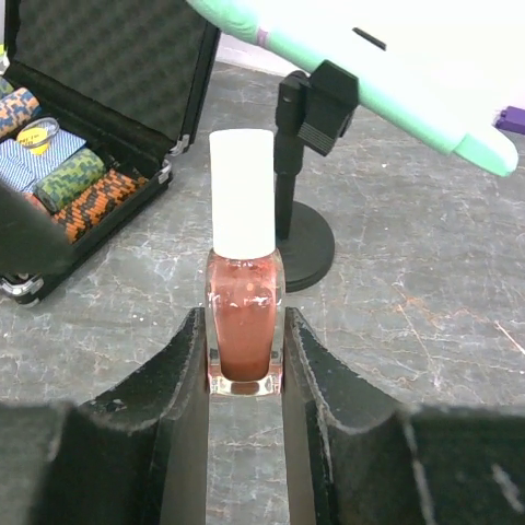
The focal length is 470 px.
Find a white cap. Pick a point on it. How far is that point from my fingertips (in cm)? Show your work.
Where the fingertips would meet: at (248, 317), depth ≈ 15.0 cm
White cap: at (241, 147), depth ≈ 11.1 cm
Ahead = object depth - fingertip depth = 11.1 - 15.0 = -3.9 cm
Right of the fingertips ≈ -0.1 cm
Down from the fingertips ≈ -4.4 cm
Straight-line distance = sqrt(ahead^2 + right^2 + down^2) = sqrt((-3.9)^2 + (-0.1)^2 + (-4.4)^2) = 5.9 cm
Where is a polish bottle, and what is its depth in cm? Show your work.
Position in the image: (244, 287)
Edge pixels: (245, 129), (245, 395)
Apparent span = 395 - 129 = 266 px
Actual span ≈ 6.7 cm
Depth = focal length * actual span / apparent span = 470 * 6.7 / 266 = 11.8 cm
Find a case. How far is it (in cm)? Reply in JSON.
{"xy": [109, 59], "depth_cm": 52.9}
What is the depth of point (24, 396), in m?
0.39
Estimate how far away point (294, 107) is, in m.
0.34
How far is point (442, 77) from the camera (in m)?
0.61
